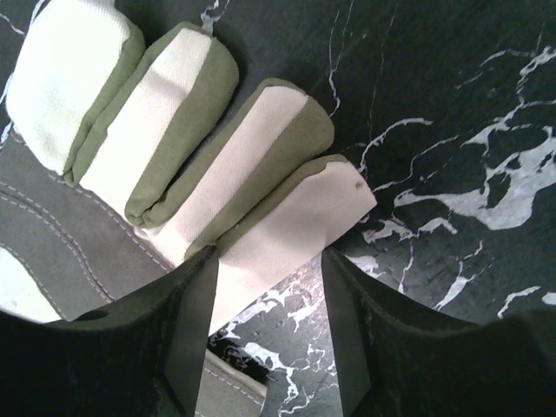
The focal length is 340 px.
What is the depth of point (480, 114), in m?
0.119
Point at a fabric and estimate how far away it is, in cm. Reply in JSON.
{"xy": [93, 45], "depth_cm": 11.9}
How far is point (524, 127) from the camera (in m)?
0.117
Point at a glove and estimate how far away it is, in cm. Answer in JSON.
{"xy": [116, 117], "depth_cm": 12.9}
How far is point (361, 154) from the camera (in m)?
0.133
